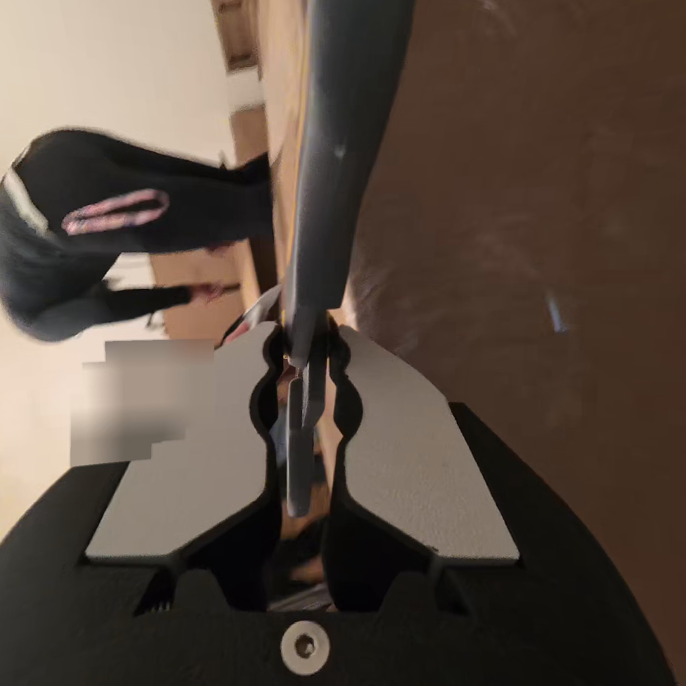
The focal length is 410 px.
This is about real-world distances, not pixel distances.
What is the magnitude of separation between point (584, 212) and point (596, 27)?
0.095 m

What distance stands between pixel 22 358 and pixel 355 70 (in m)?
3.589

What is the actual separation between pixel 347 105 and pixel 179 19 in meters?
1.947

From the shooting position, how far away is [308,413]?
5.49 inches

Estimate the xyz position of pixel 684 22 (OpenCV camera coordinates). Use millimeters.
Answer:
(183, -172, 246)

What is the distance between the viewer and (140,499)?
0.217 feet

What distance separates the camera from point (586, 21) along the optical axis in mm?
239

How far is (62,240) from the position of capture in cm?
81.6

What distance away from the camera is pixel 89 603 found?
51 mm

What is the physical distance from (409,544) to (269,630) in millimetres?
25

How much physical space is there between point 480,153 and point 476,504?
0.711 feet

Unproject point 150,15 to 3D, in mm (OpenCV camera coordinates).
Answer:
(-685, -1155, 1466)

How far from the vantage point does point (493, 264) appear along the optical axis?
9.50 inches

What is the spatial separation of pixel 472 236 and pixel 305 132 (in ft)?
0.605

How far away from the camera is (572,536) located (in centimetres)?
6.8

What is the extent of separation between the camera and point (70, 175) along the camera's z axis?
801mm

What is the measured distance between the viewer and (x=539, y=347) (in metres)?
0.247

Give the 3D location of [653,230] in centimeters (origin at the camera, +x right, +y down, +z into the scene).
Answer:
(17.5, -6.2, 25.1)
